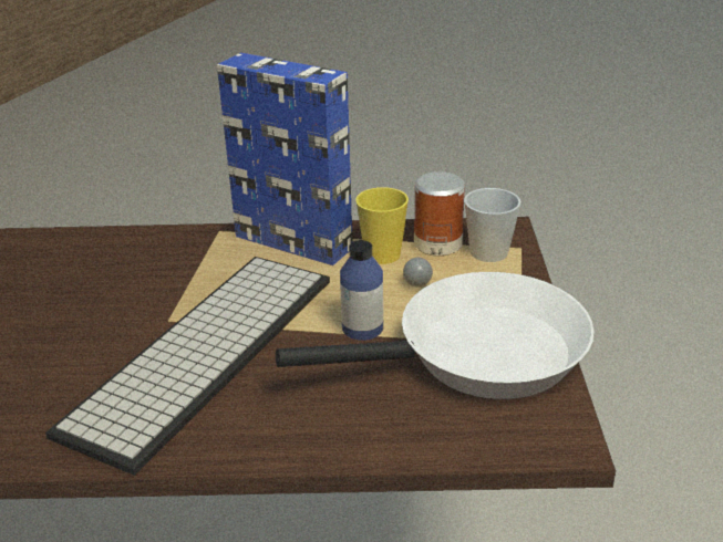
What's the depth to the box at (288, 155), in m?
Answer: 1.29 meters, roughly.
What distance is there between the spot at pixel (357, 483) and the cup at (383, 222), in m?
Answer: Best guess: 0.44 meters.
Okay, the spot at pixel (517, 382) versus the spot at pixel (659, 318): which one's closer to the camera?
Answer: Should be the spot at pixel (517, 382).
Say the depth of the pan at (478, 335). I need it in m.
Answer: Somewhere near 1.19 meters.
